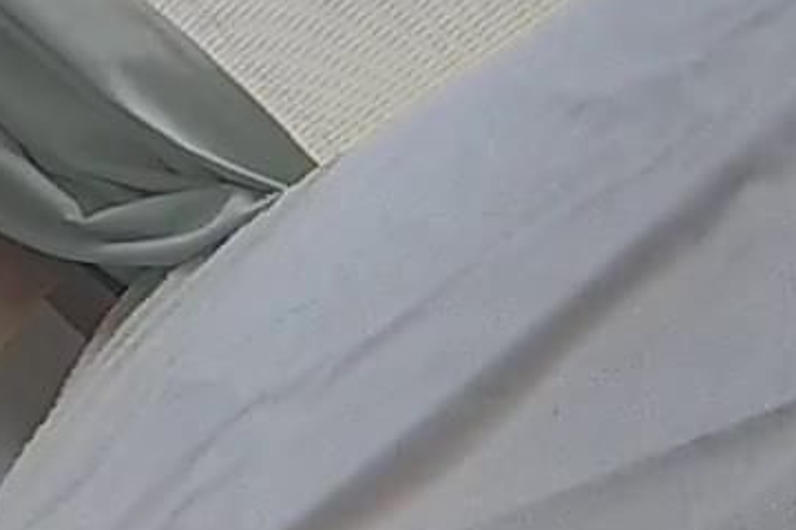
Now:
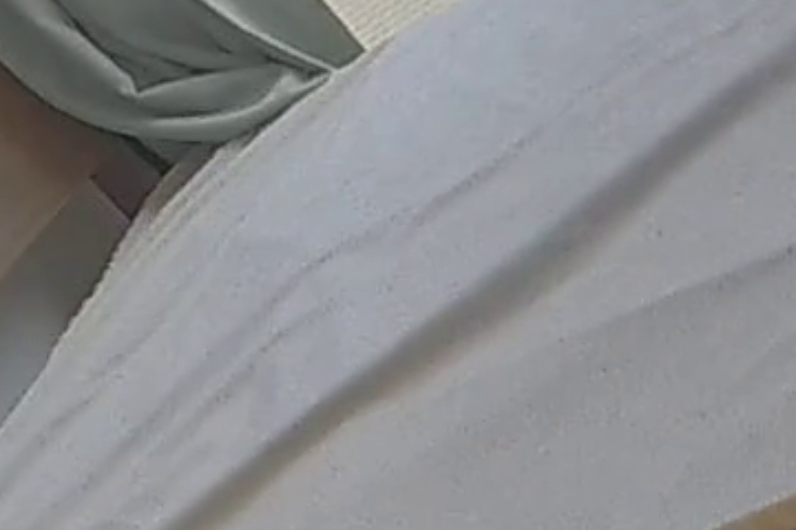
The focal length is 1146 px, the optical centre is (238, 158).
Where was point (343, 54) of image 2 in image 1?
[294, 172]
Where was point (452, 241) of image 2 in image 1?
[362, 401]
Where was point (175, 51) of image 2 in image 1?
[123, 174]
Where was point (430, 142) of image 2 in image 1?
[359, 279]
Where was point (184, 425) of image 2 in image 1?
out of view
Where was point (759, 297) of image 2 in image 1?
[644, 501]
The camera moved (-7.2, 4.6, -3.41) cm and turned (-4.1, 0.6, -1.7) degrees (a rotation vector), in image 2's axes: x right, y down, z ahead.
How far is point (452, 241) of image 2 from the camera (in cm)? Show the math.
Same point in image 1: (362, 401)
Lens distortion: small
With the camera's turn undone = (362, 401) rotated by (4.1, -0.6, 1.7) degrees = (342, 320)
Shift in x = 342 - 452 = -110 px
Pixels from centre = 342 - 238 = 104 px
Depth = (focal length × move right - pixels from centre × move ahead) / shift = (1146 × (-7.2) - 104 × (-3.41)) / (-110) = (-8251.2 - (-354.64)) / (-110) = -7896.56 / (-110) = 71.8 cm
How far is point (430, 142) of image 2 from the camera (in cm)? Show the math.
Same point in image 1: (359, 279)
Lens distortion: small
With the camera's turn undone = (359, 279) rotated by (4.1, -0.6, 1.7) degrees = (344, 200)
Shift in x = 344 - 430 = -86 px
Pixels from centre = 344 - 238 = 106 px
Depth = (focal length × move right - pixels from centre × move ahead) / shift = (1146 × (-7.2) - 106 × (-3.41)) / (-86) = (-8251.2 - (-361.46)) / (-86) = -7889.74 / (-86) = 91.7 cm
